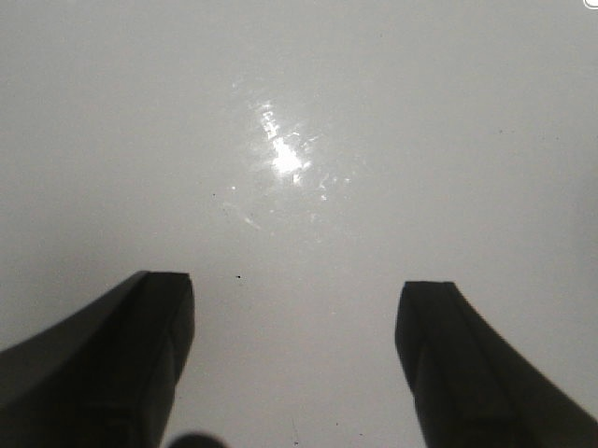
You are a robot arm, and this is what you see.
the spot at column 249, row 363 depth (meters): 0.308
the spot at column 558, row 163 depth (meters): 0.353
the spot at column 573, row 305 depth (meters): 0.311
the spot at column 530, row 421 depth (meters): 0.068
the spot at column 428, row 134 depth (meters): 0.371
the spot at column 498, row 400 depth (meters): 0.072
